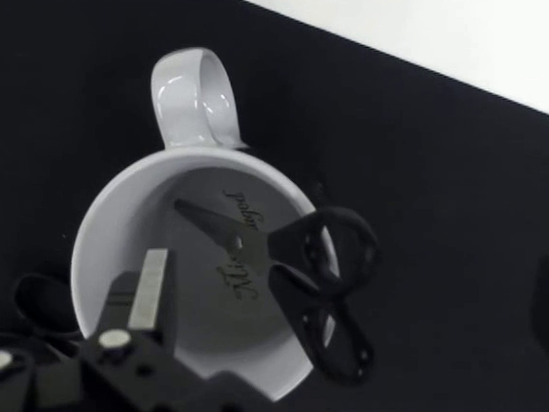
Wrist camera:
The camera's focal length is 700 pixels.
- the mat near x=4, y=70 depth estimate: 34 cm
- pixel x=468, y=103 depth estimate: 31 cm
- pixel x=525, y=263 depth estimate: 31 cm
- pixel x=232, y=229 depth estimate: 31 cm
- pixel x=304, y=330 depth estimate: 20 cm
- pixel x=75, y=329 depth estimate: 34 cm
